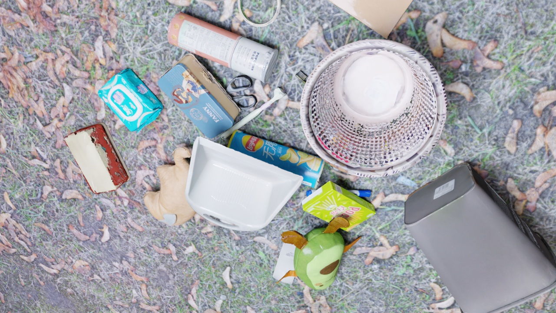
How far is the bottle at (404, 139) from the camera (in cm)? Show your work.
Opposite edges: (380, 149), (436, 118)
True size across the view ≈ 12.8 cm
Size in pixels = sqrt((436 - 380)^2 + (149 - 118)^2) = 64 px
Focal length ≈ 400 px
Depth = focal length * true size / size in pixels = 400 * 12.8 / 64 = 80.0 cm
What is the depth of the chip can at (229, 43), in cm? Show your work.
Opposite edges: (169, 24), (274, 67)
True size across the view ≈ 22.9 cm
Size in pixels = sqrt((274 - 169)^2 + (67 - 24)^2) = 113 px
Depth = focal length * true size / size in pixels = 400 * 22.9 / 113 = 81.1 cm
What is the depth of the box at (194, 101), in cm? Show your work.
Opposite edges: (172, 66), (229, 128)
True size across the view ≈ 17.9 cm
Size in pixels = sqrt((229 - 172)^2 + (128 - 66)^2) = 84 px
Depth = focal length * true size / size in pixels = 400 * 17.9 / 84 = 85.2 cm
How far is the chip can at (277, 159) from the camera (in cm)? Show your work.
Opposite edges: (228, 142), (321, 174)
True size across the view ≈ 21.6 cm
Size in pixels = sqrt((321 - 228)^2 + (174 - 142)^2) = 98 px
Depth = focal length * true size / size in pixels = 400 * 21.6 / 98 = 88.2 cm
